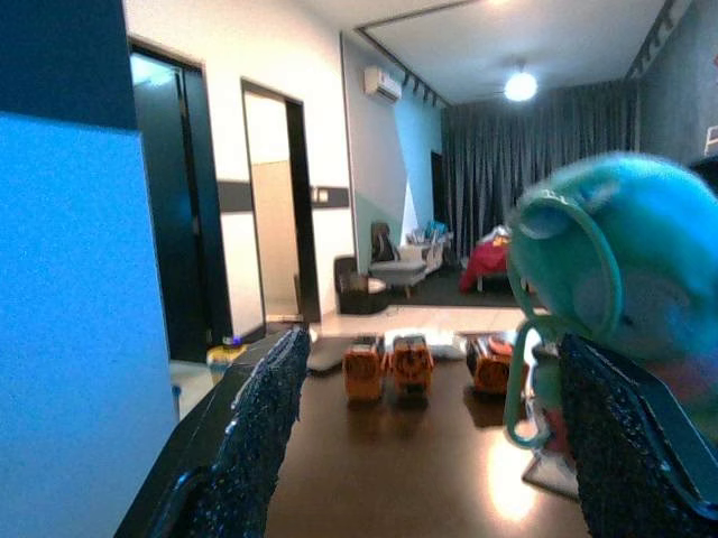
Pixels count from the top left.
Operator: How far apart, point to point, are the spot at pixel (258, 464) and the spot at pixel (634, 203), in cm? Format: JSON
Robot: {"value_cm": 10.1}
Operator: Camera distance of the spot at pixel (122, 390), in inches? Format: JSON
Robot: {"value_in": 11.2}
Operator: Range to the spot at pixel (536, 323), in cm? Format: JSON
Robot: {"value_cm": 12.3}
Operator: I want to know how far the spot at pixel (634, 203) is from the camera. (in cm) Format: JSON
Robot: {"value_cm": 10.8}
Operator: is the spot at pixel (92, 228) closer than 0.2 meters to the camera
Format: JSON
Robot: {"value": false}
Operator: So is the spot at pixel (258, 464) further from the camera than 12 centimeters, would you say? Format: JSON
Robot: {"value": false}
